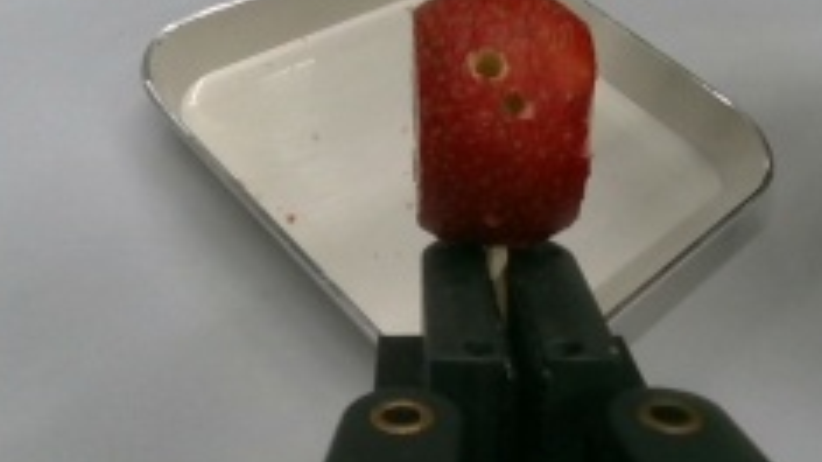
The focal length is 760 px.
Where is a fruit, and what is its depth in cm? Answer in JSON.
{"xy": [501, 43], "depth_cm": 8.3}
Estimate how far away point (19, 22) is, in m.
0.24
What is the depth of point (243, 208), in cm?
21.0
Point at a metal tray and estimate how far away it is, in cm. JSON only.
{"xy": [274, 71], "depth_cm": 24.4}
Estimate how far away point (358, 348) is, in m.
0.19
